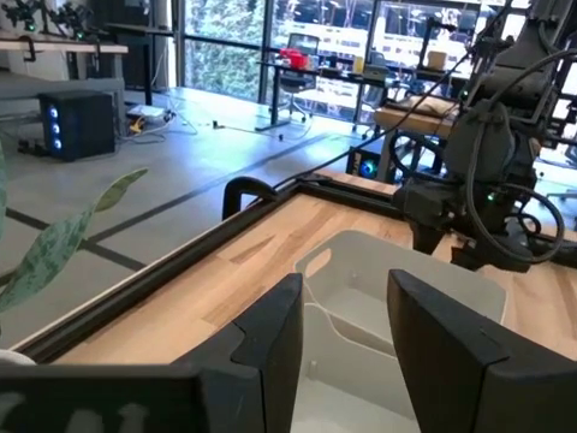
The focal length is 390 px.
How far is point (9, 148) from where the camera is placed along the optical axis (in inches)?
132.47

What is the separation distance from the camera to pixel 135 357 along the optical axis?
36.6 centimetres

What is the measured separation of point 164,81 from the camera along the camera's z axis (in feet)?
17.60

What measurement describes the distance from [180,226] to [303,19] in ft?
10.84

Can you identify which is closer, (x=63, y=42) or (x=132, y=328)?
(x=132, y=328)

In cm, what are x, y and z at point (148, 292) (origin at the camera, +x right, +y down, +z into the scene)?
(-15.9, 8.7, 45.1)

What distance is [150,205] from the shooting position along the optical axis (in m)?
2.69

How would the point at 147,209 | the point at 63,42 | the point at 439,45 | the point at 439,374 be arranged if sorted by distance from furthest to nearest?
the point at 439,45 → the point at 63,42 → the point at 147,209 → the point at 439,374

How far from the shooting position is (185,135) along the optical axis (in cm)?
435.4

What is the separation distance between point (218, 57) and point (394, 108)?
145.20 inches

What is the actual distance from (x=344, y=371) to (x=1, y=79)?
3.96 meters

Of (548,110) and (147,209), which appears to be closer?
(548,110)

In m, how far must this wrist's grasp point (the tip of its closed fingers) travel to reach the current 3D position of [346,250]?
0.37

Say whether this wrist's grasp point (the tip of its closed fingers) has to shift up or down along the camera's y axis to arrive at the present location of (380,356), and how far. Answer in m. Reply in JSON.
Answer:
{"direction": "down", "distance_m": 0.100}

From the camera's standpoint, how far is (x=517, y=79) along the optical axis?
40.1 cm

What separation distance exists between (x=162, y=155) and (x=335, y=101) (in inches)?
93.67

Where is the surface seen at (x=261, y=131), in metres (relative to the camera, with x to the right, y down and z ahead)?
(-0.330, -1.053, 4.881)

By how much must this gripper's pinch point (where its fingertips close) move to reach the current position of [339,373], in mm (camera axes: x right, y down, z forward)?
(31, 121, 238)

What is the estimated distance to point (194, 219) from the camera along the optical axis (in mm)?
2537

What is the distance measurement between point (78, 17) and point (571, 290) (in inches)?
165.13

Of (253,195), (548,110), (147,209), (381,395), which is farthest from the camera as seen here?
(147,209)

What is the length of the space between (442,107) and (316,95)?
288.8 centimetres

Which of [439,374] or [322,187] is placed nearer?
[439,374]

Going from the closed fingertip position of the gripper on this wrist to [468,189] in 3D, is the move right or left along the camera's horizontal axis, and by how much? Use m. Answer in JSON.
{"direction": "right", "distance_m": 0.169}

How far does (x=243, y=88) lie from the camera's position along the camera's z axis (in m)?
5.24

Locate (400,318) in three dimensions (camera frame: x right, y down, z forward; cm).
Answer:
(2.7, 2.4, 9.2)

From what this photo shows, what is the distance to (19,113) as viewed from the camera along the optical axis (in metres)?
3.38
